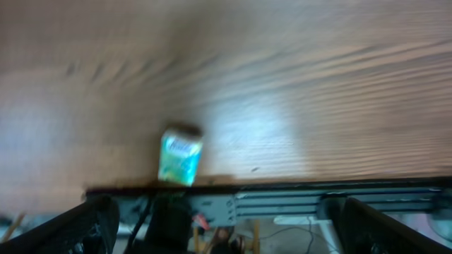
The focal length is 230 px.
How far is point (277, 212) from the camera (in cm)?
37.7
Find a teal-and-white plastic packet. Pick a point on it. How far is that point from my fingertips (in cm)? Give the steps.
Where the fingertips would meet: at (224, 208), depth ≈ 9.5 cm
Teal-and-white plastic packet: at (181, 149), depth ≈ 30.4 cm
Ahead = object depth − fingertip depth = 30.4 − 9.5 = 20.9 cm
Right of the fingertips ≈ -5.9 cm
Down from the fingertips ≈ -0.5 cm
Distance = √(ahead² + right² + down²) = √(20.9² + (-5.9)² + (-0.5)²) = 21.7 cm
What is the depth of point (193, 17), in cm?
24.6
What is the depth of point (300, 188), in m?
0.36
